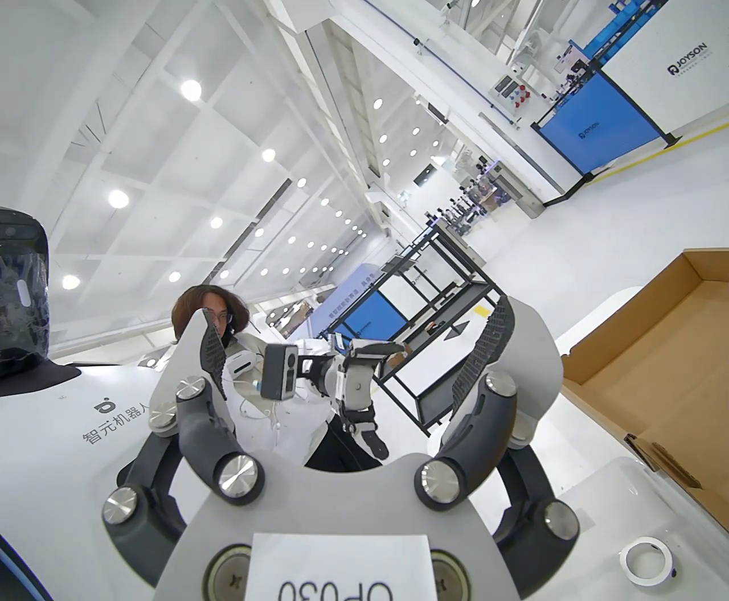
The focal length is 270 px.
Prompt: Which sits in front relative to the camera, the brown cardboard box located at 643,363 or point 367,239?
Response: brown cardboard box located at 643,363

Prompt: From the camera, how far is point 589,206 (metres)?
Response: 2.82

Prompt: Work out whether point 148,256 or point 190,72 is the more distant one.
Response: point 148,256

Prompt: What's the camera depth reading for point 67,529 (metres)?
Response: 0.22

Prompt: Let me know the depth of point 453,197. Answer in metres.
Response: 5.03

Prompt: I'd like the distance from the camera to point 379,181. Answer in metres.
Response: 5.63

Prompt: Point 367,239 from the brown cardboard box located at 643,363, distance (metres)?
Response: 5.59

